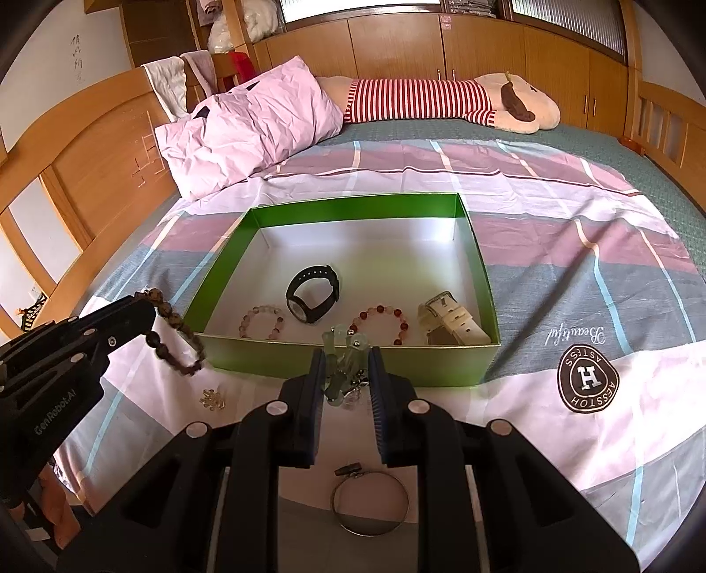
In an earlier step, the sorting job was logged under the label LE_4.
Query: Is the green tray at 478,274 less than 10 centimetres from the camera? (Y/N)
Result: N.
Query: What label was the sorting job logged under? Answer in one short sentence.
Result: The sorting job was logged under the label LE_4.
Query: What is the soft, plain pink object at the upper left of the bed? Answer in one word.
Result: Pillow
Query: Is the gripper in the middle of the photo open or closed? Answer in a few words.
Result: Nearly closed, around a clear object
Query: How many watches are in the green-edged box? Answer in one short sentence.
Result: There are two watches in the box.
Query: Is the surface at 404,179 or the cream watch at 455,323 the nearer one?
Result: The cream watch at 455,323.
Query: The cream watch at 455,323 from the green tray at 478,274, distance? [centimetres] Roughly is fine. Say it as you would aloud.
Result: Six centimetres.
